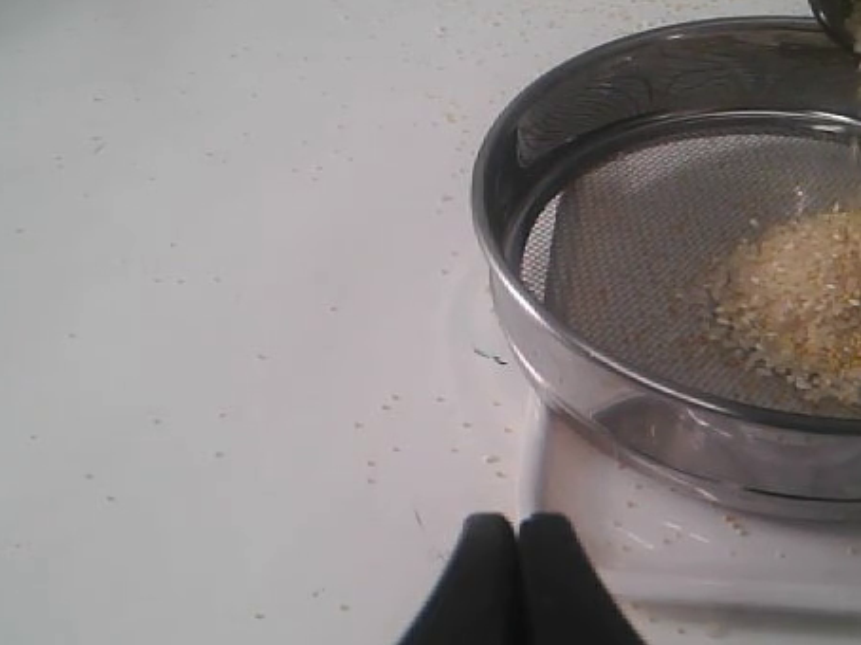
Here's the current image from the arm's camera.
Relative to the end effector, the white tray near 787,566 falls on the right.
The sieve near 751,461 lies ahead of the gripper tips, along the gripper axis, by 11.5 centimeters.
The scene depth at the white tray near 787,566 is 25.8 centimeters.
Centering the tool tip on the sieve near 751,461 calls for a sideways translation of 6.3 centimeters to the right.
